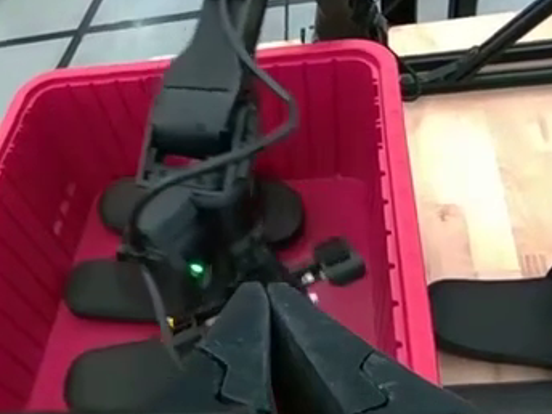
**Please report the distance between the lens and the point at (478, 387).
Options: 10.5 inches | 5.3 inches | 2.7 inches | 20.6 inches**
20.6 inches

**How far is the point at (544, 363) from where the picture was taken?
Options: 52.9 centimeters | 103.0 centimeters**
52.9 centimeters

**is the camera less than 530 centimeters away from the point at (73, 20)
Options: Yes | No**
Yes

